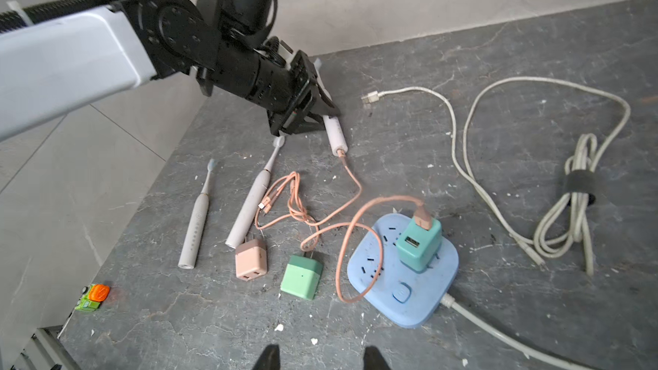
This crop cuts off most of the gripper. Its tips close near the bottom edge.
The horizontal and vertical correction to target the white toothbrush is 1.4 centimetres to the right and 1.7 centimetres up.
The axial distance from the jaws to the pink plug at x=251, y=258 is 22.2 centimetres.
Looking down the gripper's axis, the fingertips are behind the teal plug at x=417, y=241 by 12.5 centimetres.
The white toothbrush is at a depth of 39.8 centimetres.
The fingertips would draw even with the green plug at x=302, y=276 after a forward move of 17.9 centimetres.
The along-axis distance from the fingertips to the blue power strip works out to 12.2 centimetres.
